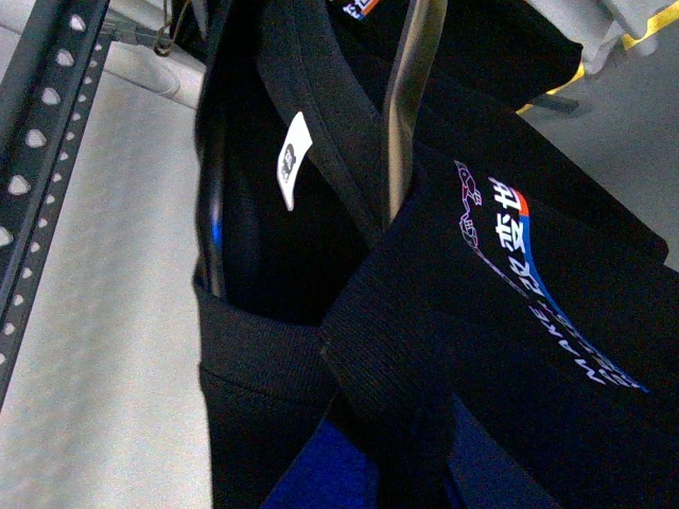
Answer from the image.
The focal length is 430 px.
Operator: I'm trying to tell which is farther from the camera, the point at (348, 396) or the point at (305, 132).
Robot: point at (305, 132)
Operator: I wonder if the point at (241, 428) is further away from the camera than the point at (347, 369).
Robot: yes
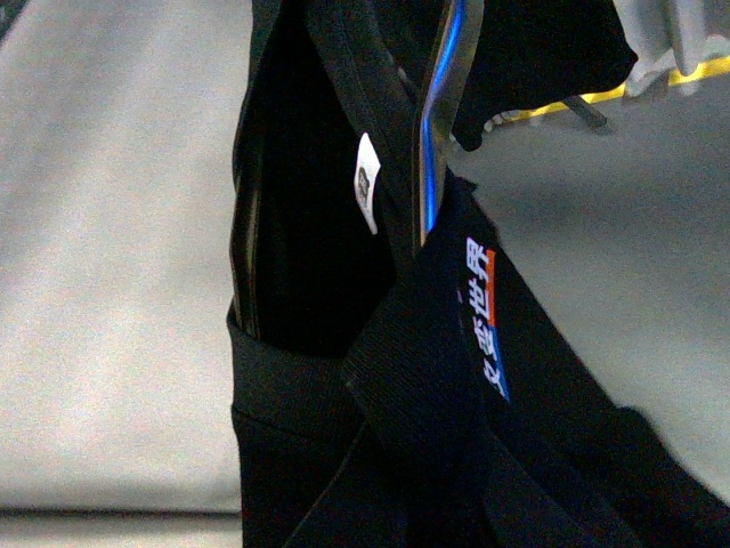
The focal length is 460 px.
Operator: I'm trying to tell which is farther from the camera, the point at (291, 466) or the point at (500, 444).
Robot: point at (291, 466)
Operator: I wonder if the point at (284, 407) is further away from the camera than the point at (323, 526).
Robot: yes
